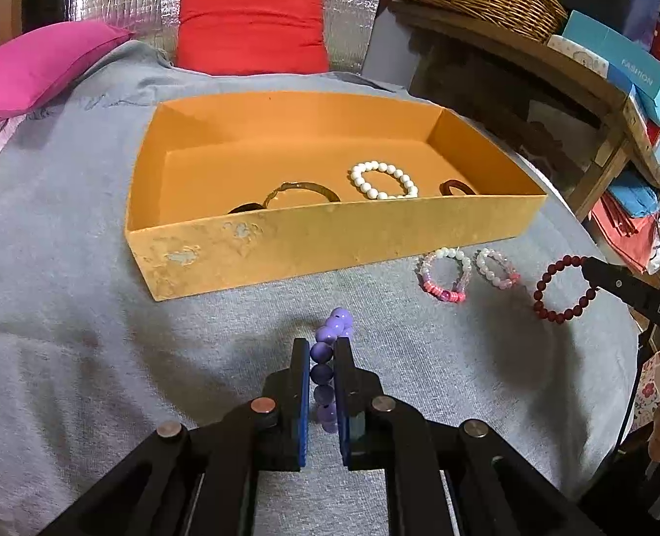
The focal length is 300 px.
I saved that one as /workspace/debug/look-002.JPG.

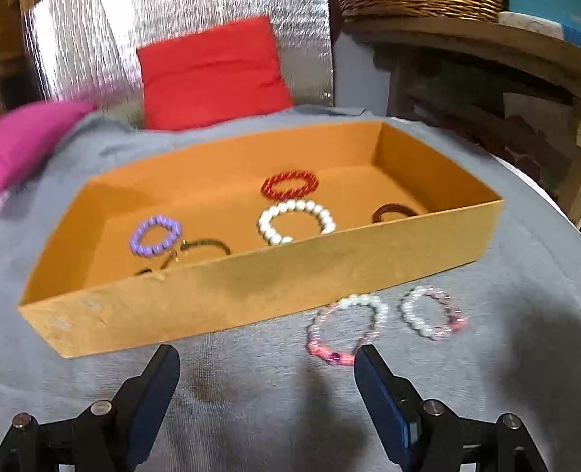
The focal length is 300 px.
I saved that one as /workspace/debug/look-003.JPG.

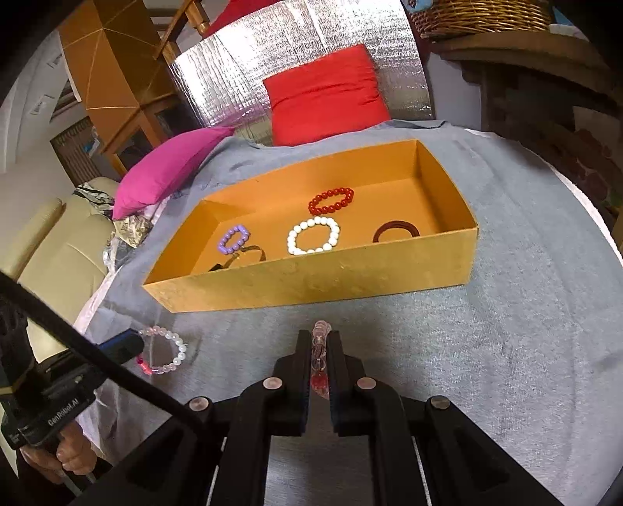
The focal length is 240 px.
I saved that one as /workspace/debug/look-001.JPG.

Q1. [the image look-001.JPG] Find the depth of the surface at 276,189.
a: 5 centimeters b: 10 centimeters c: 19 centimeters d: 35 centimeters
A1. d

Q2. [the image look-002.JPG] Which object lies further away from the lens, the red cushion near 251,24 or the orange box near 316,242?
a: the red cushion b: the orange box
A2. a

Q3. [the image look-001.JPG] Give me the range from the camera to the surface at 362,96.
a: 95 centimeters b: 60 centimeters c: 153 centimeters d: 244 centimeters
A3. b

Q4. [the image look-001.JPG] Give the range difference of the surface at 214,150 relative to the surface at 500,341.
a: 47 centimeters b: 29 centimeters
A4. a

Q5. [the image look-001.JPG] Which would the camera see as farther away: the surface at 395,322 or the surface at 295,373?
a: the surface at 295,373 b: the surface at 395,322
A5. b

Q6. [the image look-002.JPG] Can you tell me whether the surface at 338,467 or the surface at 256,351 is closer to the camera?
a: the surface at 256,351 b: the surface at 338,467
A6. b

